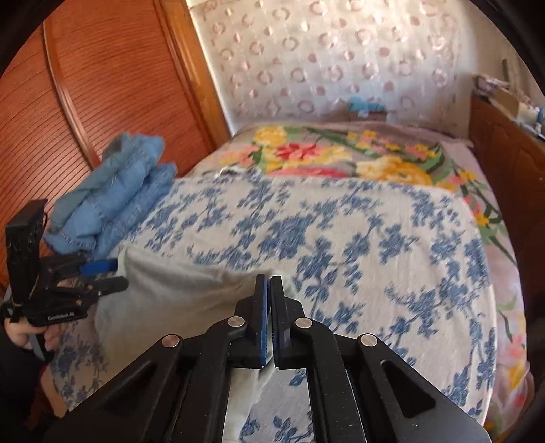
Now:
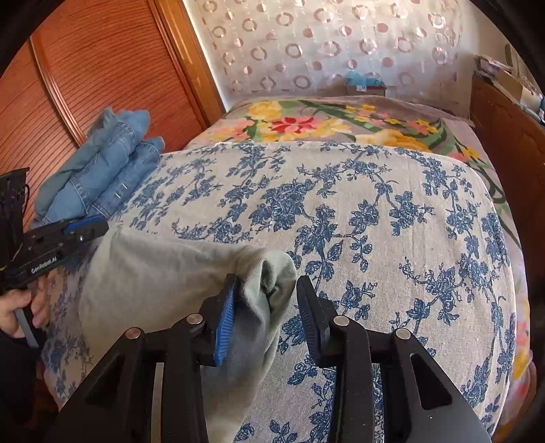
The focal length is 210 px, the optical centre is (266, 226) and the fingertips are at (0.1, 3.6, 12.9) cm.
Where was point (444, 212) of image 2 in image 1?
[429, 241]
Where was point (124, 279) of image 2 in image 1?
[144, 296]
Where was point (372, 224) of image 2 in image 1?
[363, 254]
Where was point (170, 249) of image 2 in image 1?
[185, 274]
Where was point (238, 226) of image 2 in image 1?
[248, 254]
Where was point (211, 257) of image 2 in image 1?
[222, 282]
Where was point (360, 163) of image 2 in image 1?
[356, 198]
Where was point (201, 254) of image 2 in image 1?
[213, 278]
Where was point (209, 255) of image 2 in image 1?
[221, 279]
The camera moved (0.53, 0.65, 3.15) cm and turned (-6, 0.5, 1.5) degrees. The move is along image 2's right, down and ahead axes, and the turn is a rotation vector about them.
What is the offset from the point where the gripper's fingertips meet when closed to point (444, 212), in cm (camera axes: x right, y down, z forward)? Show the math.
Same point in image 1: (429, 241)
Lens distortion: too large to triangulate
Estimated depth: about 14.1 cm
Right of the camera: about 16.3 cm
Down from the camera: about -1.2 cm
From the fingertips = (right, down, depth) - fingertips = (16.3, -1.2, 14.1) - (0.1, 3.6, 12.9) = (16.2, -4.8, 1.2) cm
Between the fingers? no
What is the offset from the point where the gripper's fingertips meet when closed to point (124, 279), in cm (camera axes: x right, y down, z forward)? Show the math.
Same point in image 1: (144, 296)
Lens distortion: too large to triangulate
Estimated depth: about 16.6 cm
Right of the camera: about -13.8 cm
Down from the camera: about 5.2 cm
From the fingertips = (right, down, depth) - fingertips = (-13.8, 5.2, 16.6) - (0.1, 3.6, 12.9) = (-13.9, 1.6, 3.7) cm
Between the fingers? no
